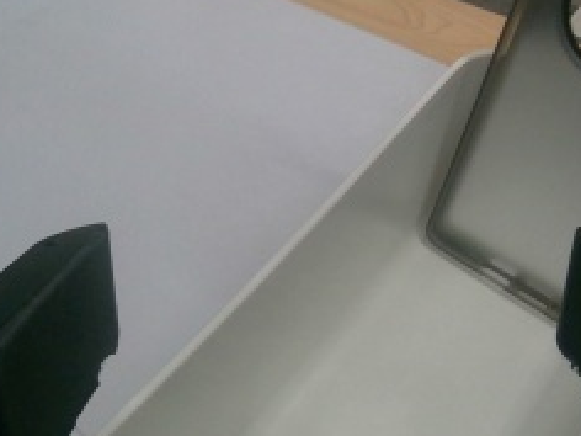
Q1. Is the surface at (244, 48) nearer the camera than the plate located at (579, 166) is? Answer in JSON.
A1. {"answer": false}

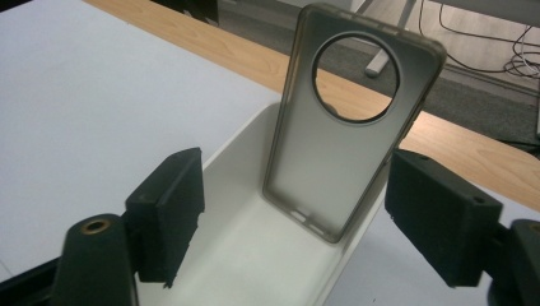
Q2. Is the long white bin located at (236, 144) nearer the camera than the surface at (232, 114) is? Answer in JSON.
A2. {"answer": true}

